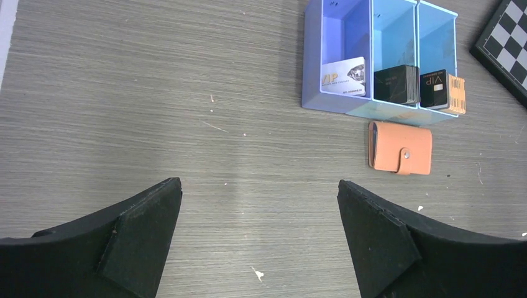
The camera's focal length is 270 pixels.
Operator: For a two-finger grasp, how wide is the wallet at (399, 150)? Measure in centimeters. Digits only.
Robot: 7.8
